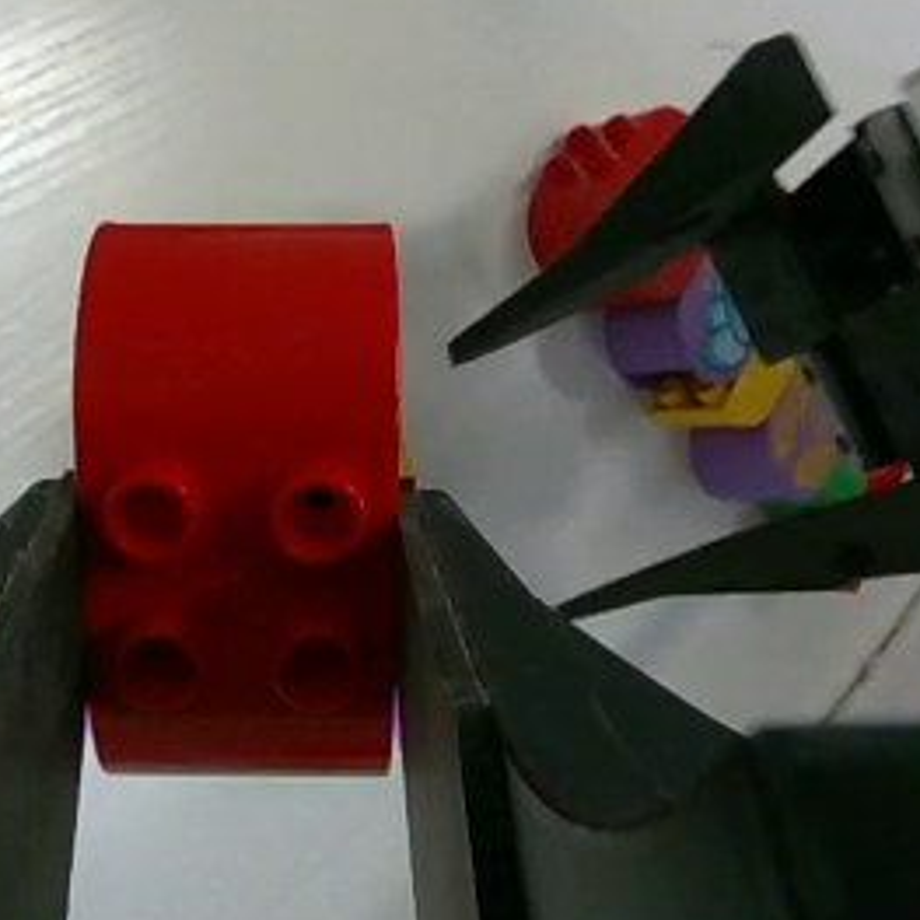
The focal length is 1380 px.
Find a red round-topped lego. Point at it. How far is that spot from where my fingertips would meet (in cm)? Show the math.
Where the fingertips would meet: at (244, 518), depth ≈ 14.9 cm
Red round-topped lego: at (236, 348), depth ≈ 13.6 cm
Forward = object depth - fingertip depth = 13.6 - 14.9 = -1.3 cm
Right of the fingertips ≈ 0.0 cm
Down from the fingertips ≈ -1.8 cm
Straight-line distance = √(forward² + right² + down²) = √((-1.3)² + 0.0² + (-1.8)²) = 2.2 cm
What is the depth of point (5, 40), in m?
0.34
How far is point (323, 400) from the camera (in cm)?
13.5
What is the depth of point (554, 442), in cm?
43.8
